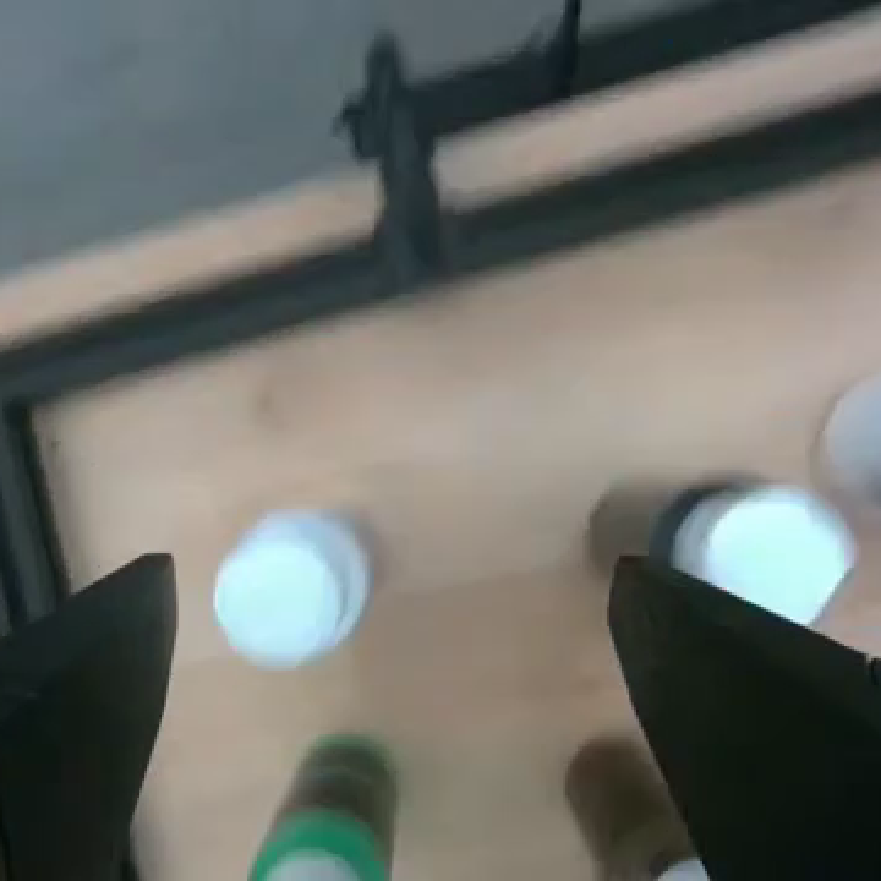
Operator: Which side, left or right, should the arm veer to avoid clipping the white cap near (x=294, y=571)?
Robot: right
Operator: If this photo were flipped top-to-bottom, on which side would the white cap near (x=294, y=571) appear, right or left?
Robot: left
